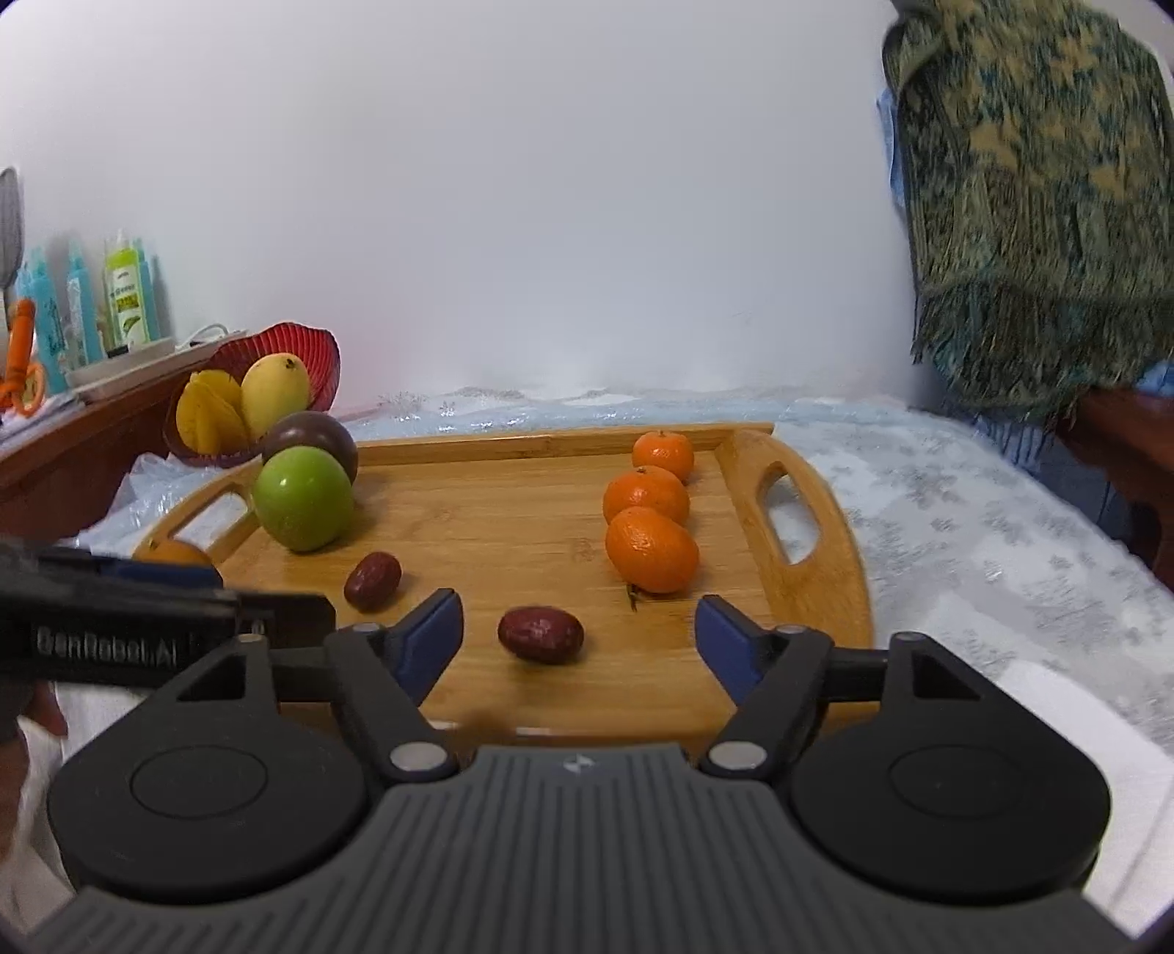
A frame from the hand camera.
Input: Which side of the small orange located at (x=654, y=555) would I tap, right or left as seen in the image, to move it closer to the green apple?
Output: right
Input: Wedging a spacer between the small orange located at (x=654, y=555) and the green apple, should it be placed just left or right of the small orange located at (x=654, y=555) in the image?
Output: left
